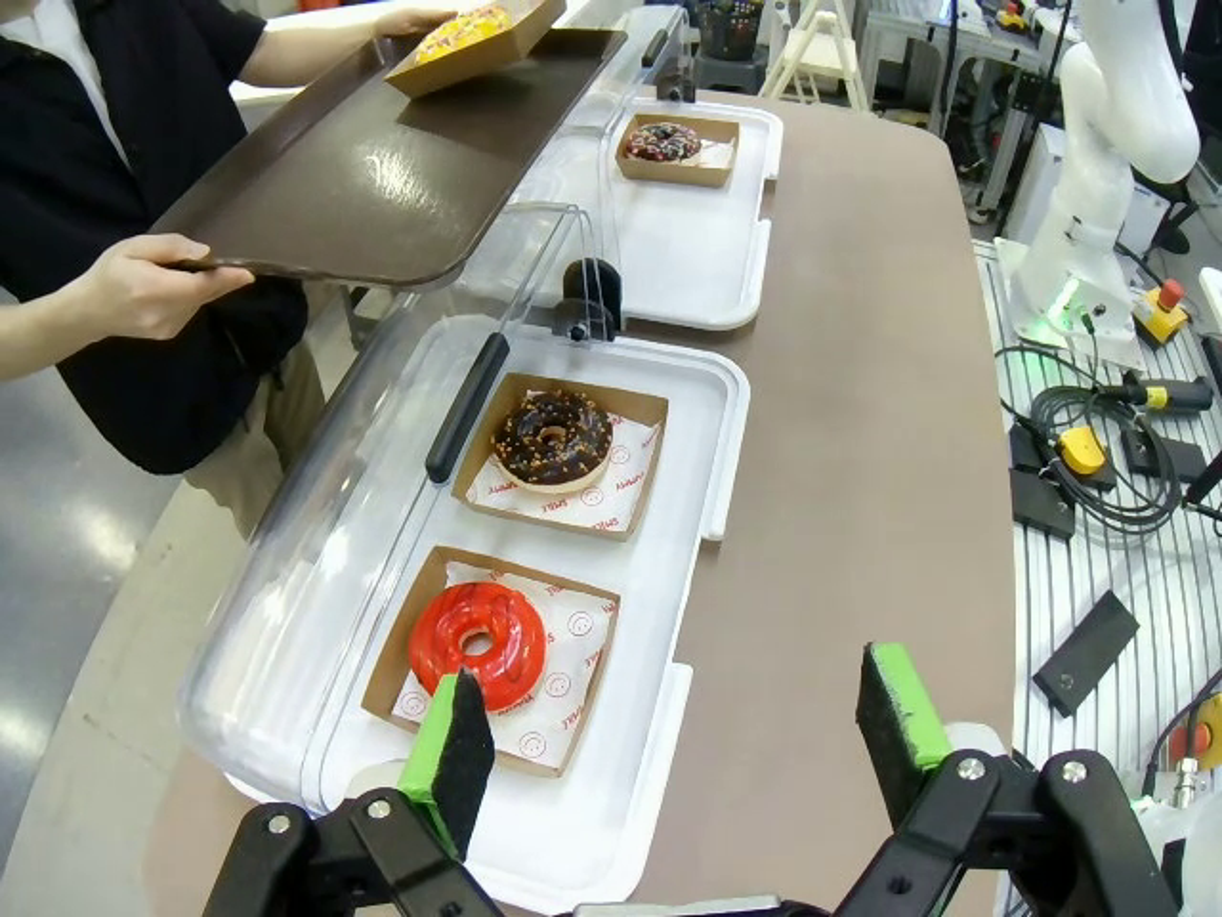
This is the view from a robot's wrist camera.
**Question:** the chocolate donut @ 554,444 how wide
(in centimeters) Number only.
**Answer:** 9.2

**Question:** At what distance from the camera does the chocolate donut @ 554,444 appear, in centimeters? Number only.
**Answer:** 53.1

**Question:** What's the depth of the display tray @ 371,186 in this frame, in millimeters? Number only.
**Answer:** 462

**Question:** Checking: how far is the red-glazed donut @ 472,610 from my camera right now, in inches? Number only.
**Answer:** 17.7

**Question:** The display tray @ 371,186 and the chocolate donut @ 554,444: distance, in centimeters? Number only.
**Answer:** 24.2

